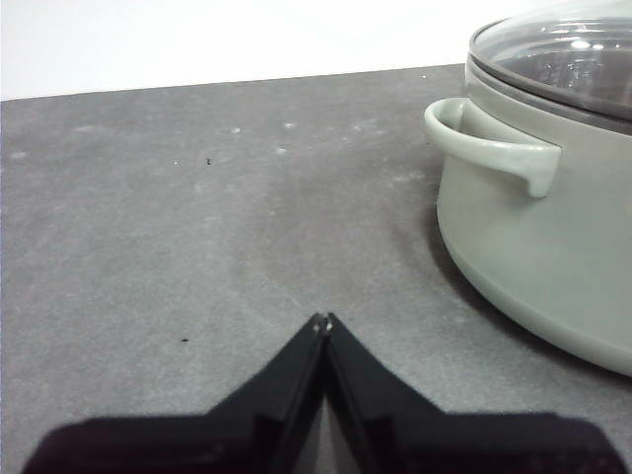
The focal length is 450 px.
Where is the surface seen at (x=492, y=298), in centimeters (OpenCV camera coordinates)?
(9.8, 3.6, 26.2)

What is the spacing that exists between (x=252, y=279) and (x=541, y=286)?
183 millimetres

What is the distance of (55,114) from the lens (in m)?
0.607

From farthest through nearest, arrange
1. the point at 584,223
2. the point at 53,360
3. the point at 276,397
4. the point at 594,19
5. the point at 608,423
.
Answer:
1. the point at 594,19
2. the point at 53,360
3. the point at 608,423
4. the point at 584,223
5. the point at 276,397

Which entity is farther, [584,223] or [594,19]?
[594,19]

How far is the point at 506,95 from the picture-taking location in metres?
0.211

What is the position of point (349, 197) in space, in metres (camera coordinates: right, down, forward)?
(0.023, -0.036, 0.403)

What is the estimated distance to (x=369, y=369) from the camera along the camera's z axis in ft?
0.310

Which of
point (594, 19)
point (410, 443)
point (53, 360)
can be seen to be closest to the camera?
point (410, 443)

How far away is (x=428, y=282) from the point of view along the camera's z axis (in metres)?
0.308

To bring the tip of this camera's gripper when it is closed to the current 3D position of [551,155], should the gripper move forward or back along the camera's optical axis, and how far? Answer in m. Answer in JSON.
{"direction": "forward", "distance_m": 0.058}

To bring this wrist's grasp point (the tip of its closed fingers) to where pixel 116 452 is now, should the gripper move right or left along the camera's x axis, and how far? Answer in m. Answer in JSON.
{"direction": "left", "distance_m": 0.024}

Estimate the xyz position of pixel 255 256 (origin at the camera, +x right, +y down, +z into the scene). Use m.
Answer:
(-0.051, 0.014, 0.337)

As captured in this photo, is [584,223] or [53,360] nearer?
[584,223]

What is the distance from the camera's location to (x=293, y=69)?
711 millimetres

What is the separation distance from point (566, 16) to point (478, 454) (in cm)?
35.9

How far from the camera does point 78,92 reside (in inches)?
26.75

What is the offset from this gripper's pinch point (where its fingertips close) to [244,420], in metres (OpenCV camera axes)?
(-0.010, -0.004, -0.076)

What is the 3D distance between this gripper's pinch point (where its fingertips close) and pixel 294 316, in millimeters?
156

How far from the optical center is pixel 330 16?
0.676 metres

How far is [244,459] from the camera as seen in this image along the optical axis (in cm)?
5.2

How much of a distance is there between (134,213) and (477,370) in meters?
0.301

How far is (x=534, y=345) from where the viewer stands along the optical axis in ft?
0.858

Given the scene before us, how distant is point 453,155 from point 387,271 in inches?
5.03

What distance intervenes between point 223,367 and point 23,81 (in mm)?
634

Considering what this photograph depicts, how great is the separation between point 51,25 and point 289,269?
562mm

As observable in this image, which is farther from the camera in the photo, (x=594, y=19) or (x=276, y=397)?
(x=594, y=19)
